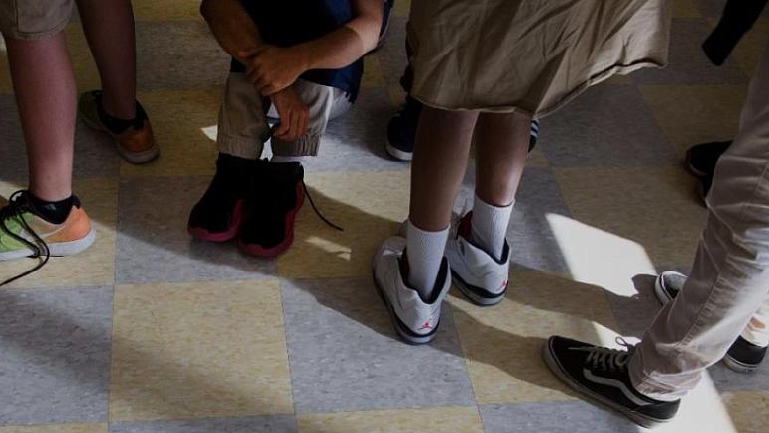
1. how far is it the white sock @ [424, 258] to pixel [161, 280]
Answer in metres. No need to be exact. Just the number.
0.5
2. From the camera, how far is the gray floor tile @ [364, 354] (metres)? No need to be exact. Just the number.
2.0
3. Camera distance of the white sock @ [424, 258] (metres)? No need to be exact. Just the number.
2.0
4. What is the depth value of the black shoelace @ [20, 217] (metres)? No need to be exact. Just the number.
2.2
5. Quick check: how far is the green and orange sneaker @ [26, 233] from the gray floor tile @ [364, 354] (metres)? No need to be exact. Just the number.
0.7
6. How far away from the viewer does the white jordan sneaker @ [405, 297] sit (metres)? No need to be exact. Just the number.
2.0
